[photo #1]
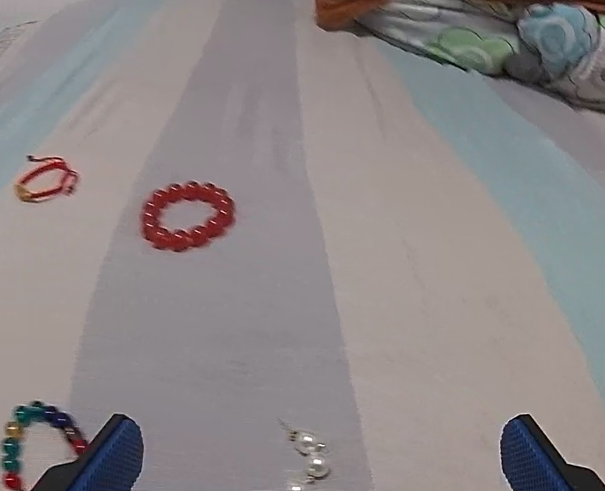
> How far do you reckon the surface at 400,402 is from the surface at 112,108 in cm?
46.5cm
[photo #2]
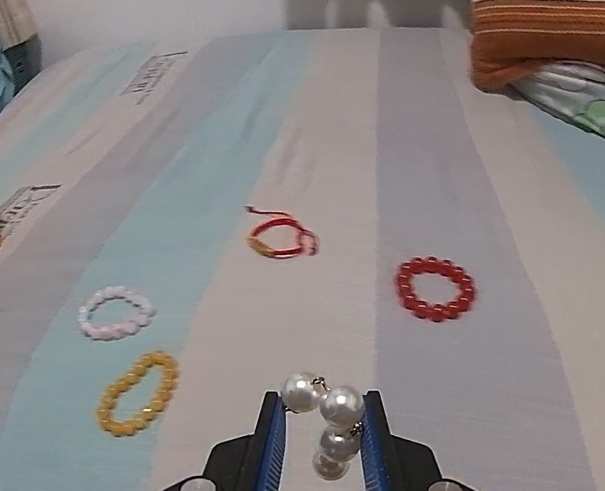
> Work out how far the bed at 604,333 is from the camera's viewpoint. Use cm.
31.1cm
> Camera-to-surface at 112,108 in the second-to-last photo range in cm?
48.7cm
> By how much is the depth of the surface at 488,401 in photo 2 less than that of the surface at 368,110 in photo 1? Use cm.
20.5cm
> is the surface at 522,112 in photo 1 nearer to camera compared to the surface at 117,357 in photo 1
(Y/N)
N
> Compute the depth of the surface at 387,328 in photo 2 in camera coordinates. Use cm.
34.0cm
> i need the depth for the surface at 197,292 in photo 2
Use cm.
39.2cm
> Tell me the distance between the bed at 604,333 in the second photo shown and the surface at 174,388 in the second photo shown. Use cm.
35.5cm
